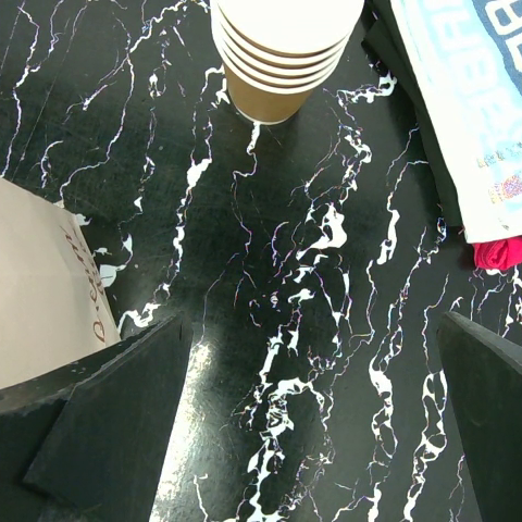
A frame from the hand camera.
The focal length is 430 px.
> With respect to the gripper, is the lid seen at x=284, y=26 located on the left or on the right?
Left.
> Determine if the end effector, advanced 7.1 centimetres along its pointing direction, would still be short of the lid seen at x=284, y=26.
Yep.
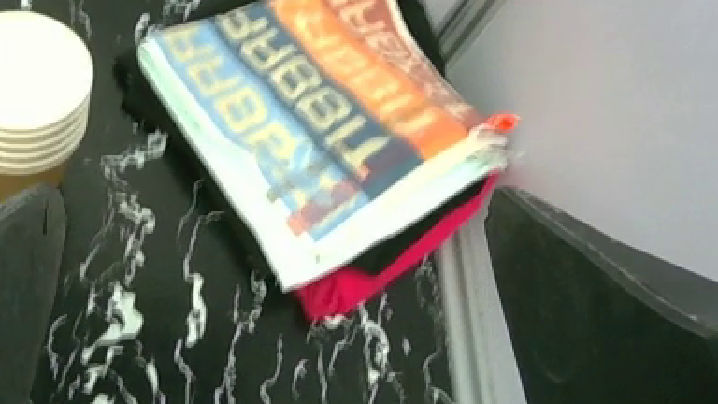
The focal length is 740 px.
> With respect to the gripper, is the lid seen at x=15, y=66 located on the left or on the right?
Left.
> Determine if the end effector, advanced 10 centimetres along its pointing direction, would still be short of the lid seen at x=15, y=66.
Yep.
